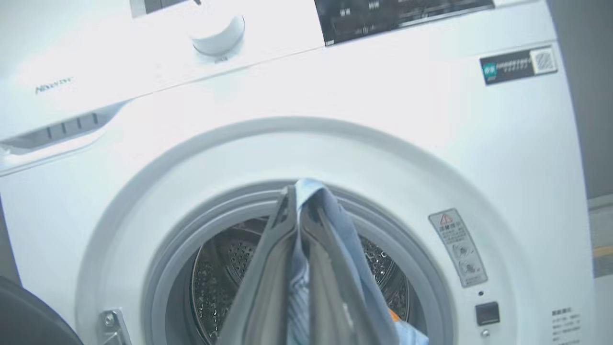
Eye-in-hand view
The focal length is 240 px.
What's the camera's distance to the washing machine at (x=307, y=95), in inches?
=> Roughly 8.7 inches.
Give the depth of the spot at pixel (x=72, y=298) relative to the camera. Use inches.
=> Somewhere near 9.9 inches.
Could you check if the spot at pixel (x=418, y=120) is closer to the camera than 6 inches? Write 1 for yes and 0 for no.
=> 0
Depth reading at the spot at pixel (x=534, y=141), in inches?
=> It's roughly 7.9 inches from the lens.
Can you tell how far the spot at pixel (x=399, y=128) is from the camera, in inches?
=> I'd estimate 8.4 inches.
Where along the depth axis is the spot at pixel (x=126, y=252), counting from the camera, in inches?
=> That's 10.3 inches.
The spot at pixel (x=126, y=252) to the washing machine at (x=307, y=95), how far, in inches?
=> About 10.7 inches, straight-line.
